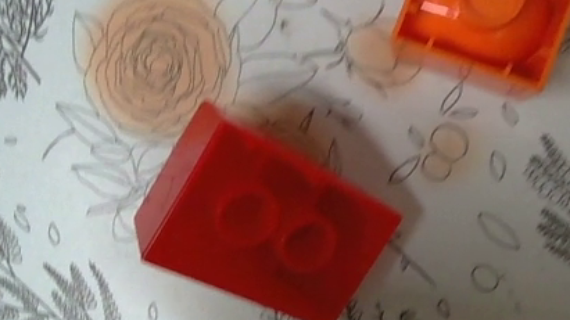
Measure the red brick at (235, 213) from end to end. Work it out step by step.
Actual size ≈ 5.0 cm
Edges: (161, 172), (359, 282)
Size in pixels = √((359 − 161)² + (282 − 172)²) = 227 px
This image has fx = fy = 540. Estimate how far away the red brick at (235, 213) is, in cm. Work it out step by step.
Depth = focal length × actual size / size in pixels = 540 × 5.0 / 227 = 11.9 cm
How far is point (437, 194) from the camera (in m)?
0.126
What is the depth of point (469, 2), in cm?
11.0
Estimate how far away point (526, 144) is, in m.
0.123
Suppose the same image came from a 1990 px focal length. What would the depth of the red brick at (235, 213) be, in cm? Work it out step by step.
Depth = focal length × actual size / size in pixels = 1990 × 5.0 / 227 = 43.8 cm
